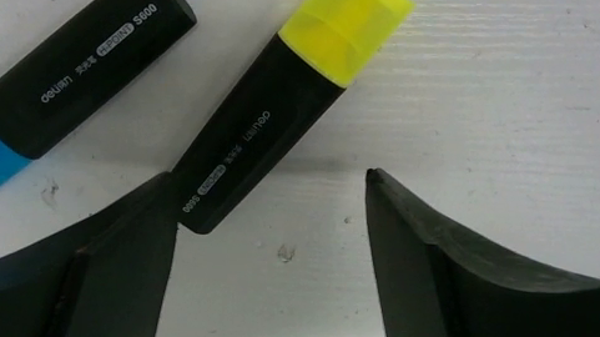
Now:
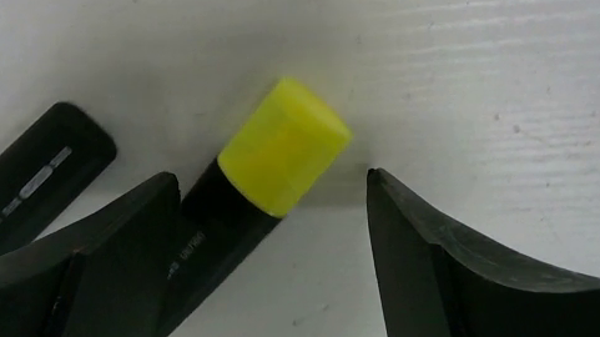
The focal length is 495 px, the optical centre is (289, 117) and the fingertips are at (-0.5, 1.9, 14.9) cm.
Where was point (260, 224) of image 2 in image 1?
[322, 95]
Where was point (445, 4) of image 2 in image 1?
out of view
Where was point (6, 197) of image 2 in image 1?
[80, 57]
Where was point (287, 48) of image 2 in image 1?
out of view
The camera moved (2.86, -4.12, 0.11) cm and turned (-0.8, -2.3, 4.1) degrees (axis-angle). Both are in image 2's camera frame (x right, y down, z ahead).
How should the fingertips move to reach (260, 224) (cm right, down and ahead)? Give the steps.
In image 1: (322, 95)
Lens distortion: small
With the camera's turn undone = (322, 95) rotated by (0.8, 2.3, -4.1) degrees = (340, 85)
Disparity in y = 85 − 224 = -139 px
Pixels from centre = 85 − 117 = -32 px
Depth = (focal length × move down − pixels from centre × move ahead) ÷ disparity = (495 × (-4.12) − (-32) × 0.11) ÷ (-139) = (-2039.4 − (-3.52)) ÷ (-139) = -2035.88 ÷ (-139) = 14.6 cm
Right of the camera = (x − centre x) × depth ÷ focal length = (260 − 289) × 14.6 ÷ 495 = -0.9 cm
Down from the camera = (y − centre y) × depth ÷ focal length = (224 − 117) × 14.6 ÷ 495 = 3.2 cm
From the fingertips = (right, down, depth) − fingertips = (-0.9, 3.2, 14.6) − (-0.5, 1.9, 14.9) = (-0.4, 1.3, -0.3) cm
Would closing now pinch that exact spot? yes
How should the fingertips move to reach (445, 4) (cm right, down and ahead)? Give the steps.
In image 1: out of view, so can't triangulate
Depth ≈ 13.4 cm
Right of the camera = (x − centre x) × depth ÷ focal length = (445 − 289) × 13.4 ÷ 495 = 4.2 cm
Down from the camera = (y − centre y) × depth ÷ focal length = (4 − 117) × 13.4 ÷ 495 = -3.1 cm
From the fingertips = (right, down, depth) − fingertips = (4.2, -3.1, 13.4) − (-0.5, 1.9, 14.9) = (4.7, -5.0, -1.5) cm
Would closing now pinch that exact spot? no
